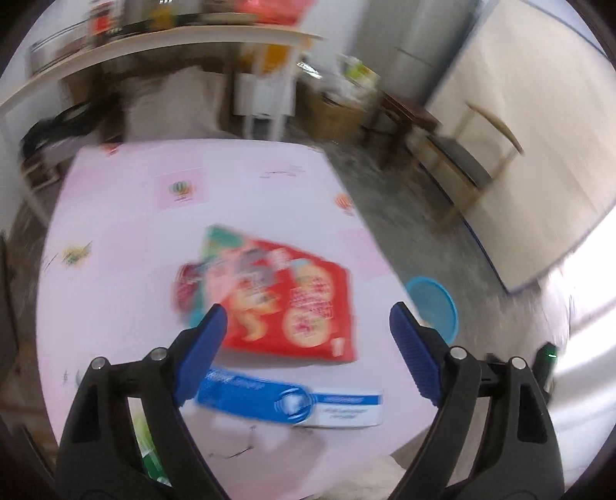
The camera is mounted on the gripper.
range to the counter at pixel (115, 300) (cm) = 23
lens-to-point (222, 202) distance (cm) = 36
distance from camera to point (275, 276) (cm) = 25
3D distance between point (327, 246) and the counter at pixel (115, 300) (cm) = 32
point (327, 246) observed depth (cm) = 37
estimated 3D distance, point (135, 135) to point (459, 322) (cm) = 170
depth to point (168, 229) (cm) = 31
